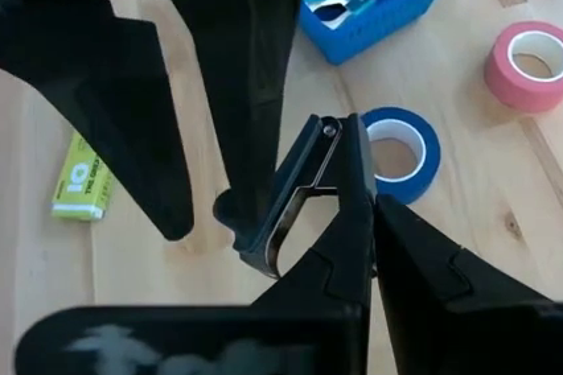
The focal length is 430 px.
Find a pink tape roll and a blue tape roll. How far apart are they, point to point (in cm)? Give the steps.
Pink tape roll: at (529, 93), depth ≈ 28.6 cm
Blue tape roll: at (390, 122), depth ≈ 27.4 cm
Offset across the image ≈ 9.6 cm
Depth offset = 28.6 − 27.4 = 1.2 cm
Distance = √(offset across the image² + depth offset²) = √(9.6² + 1.2²) = 9.7 cm
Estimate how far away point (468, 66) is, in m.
0.320
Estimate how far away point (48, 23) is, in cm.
9.6
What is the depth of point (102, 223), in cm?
27.4
